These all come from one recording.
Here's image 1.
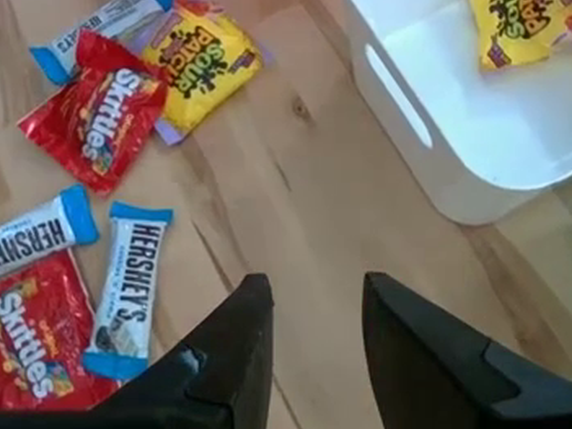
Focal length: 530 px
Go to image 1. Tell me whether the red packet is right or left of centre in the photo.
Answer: left
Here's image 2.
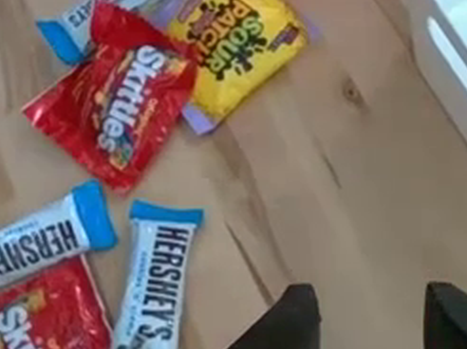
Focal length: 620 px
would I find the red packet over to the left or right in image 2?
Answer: left
